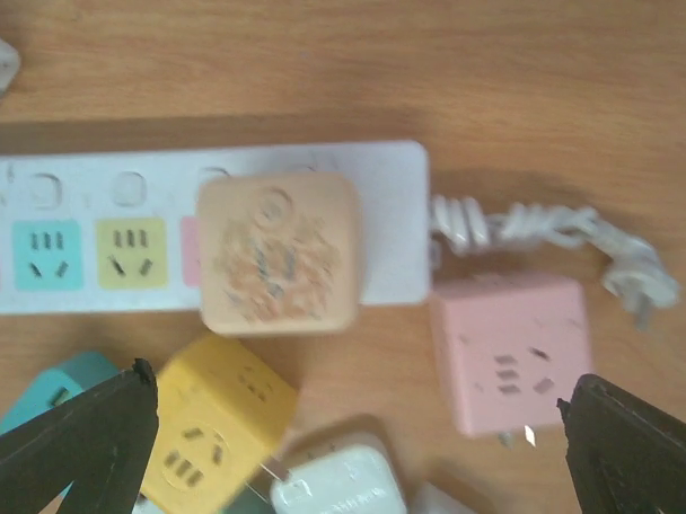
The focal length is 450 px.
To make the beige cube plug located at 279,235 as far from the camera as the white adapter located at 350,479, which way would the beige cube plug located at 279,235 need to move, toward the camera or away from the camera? Away from the camera
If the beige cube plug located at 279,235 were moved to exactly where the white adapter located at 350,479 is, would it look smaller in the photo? Yes
